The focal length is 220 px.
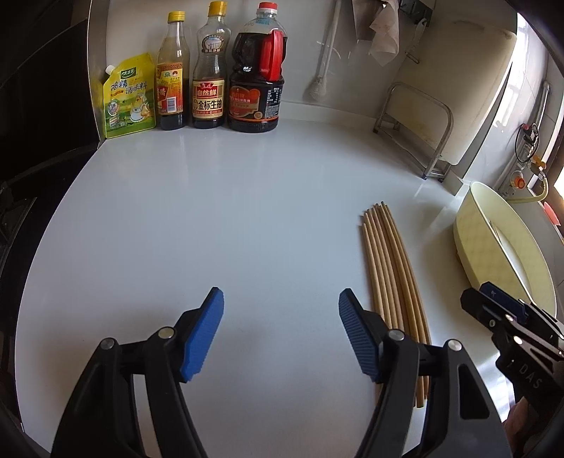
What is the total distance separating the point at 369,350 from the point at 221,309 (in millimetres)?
80

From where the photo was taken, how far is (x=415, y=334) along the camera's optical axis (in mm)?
153

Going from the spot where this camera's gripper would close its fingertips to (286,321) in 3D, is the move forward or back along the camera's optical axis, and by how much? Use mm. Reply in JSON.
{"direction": "forward", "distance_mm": 30}

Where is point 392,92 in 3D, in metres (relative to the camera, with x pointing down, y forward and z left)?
(-0.365, 0.403, -0.282)

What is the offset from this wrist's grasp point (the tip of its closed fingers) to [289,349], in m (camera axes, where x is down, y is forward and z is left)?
(0.050, 0.015, -0.006)

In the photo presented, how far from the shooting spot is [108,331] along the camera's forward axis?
0.397 ft

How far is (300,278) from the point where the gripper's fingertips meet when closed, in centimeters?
6.0

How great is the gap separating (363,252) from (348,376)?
128 millimetres

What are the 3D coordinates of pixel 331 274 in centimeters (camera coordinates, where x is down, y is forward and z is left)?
(3.6, 19.5, -4.6)

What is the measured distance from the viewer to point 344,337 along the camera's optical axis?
0.512 feet

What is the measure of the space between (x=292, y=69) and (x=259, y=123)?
16.8 cm

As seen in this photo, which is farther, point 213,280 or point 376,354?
point 213,280

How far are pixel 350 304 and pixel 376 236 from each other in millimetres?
152

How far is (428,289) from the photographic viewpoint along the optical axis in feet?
0.649

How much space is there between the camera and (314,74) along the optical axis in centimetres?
37.9

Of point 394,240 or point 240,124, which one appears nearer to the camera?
point 394,240

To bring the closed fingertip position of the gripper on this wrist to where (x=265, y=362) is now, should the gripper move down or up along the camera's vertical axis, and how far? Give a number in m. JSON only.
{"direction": "down", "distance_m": 0.056}

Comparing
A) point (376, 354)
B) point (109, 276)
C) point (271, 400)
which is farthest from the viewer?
point (109, 276)

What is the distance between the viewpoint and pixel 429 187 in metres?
0.361

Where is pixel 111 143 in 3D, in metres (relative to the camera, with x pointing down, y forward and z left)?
(-0.188, 0.306, 0.346)

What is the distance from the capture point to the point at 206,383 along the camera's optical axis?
11.8 centimetres

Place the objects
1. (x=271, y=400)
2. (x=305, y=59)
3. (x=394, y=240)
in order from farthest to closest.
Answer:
(x=305, y=59)
(x=394, y=240)
(x=271, y=400)

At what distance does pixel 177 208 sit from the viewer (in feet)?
0.716

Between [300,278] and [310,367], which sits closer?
[310,367]

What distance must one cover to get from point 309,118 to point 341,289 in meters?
0.423

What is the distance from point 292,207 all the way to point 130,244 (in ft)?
0.596

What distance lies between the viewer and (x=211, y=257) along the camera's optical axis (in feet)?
0.612
